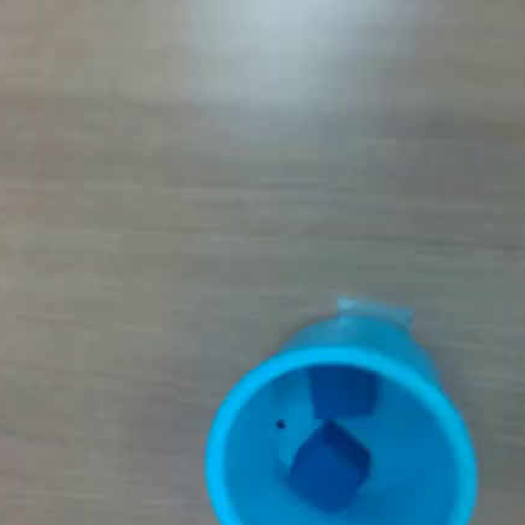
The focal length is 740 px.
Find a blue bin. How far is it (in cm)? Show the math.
Pixel: (224, 468)
Endpoints: (207, 440), (470, 440)
Size in pixels = 470 − 207 = 263 px
Actual size ≈ 9.7 cm
Distance = focal length × actual size / size in pixels = 740 × 9.7 / 263 = 27.3 cm
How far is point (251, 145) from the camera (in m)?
0.323
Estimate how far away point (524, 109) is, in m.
0.304
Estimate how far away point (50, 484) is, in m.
0.380
